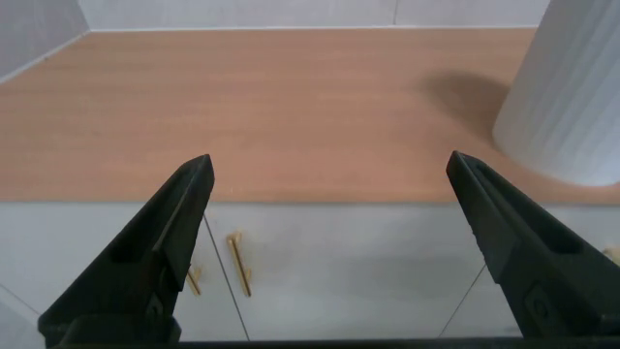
Input: Tell me the distance from the viewpoint to the spot at (593, 280). Answer in centimeters. A rough figure will do. Leave out the unit.
Output: 7
Input: Depth comparison between the spot at (507, 79) and the spot at (606, 156): which is farther?
Output: spot at (507, 79)
Input: which one is more distant the spot at (388, 253) or the spot at (125, 254)
Output: spot at (388, 253)
Input: what is distance of the spot at (583, 215) to the camera
Answer in centimeters. A rough figure will do. Leave out the unit.
Output: 40
Input: how far is the spot at (583, 215) from the spot at (125, 254) in real life
Answer in centimeters. A rough figure will do. Leave out the unit.
Output: 52
Input: i need the depth for the spot at (255, 159)
Answer in centimeters. A rough figure will do. Leave out the unit.
Output: 41
